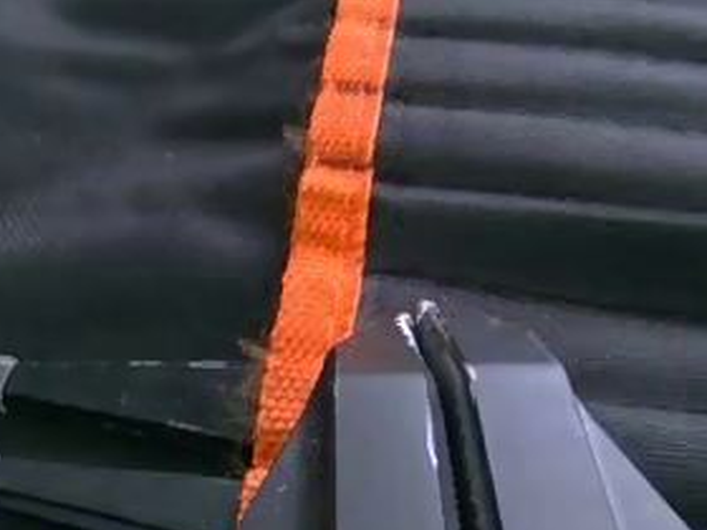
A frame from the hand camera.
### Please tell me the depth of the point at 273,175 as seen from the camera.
0.134 metres.

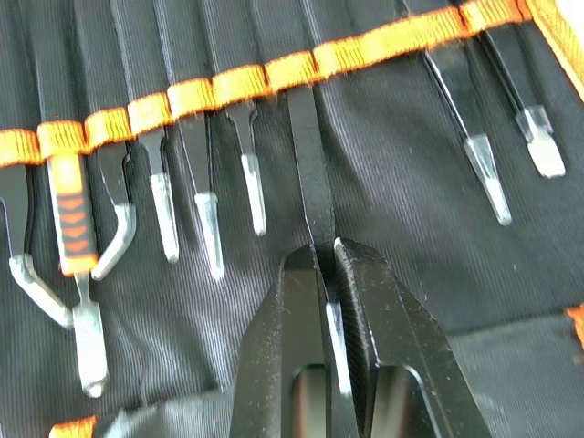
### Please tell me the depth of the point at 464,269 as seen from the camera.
0.098 metres.

